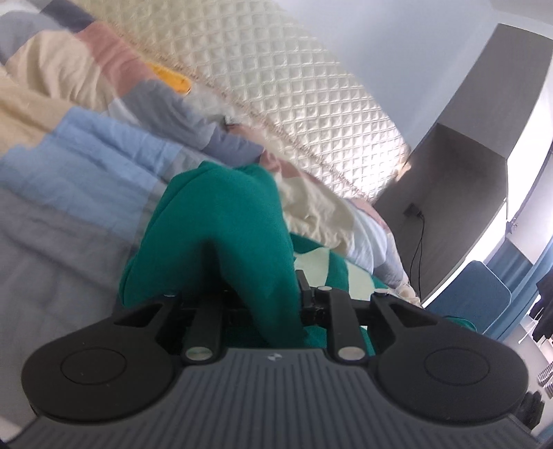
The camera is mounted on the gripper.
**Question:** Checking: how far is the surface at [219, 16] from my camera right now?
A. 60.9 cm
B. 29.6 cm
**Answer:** A

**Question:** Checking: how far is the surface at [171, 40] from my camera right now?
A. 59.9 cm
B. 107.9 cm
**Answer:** A

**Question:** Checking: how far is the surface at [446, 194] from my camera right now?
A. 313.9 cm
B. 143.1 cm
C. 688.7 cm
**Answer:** B

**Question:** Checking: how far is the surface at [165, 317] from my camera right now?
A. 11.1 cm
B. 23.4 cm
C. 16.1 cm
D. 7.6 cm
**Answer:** D

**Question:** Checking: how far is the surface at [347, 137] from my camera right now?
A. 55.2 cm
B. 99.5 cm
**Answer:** B

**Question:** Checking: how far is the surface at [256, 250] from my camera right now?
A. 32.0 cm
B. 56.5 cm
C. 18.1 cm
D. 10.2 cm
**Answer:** D

